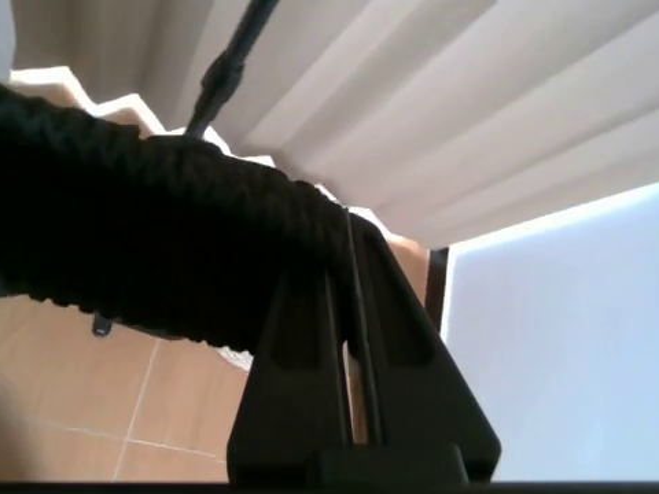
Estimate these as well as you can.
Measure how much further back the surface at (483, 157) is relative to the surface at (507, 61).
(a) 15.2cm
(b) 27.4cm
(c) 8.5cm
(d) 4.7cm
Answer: b
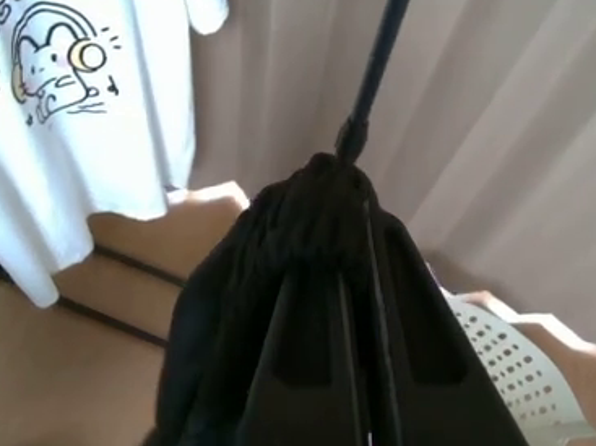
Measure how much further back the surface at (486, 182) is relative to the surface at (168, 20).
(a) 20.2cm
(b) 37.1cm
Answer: b
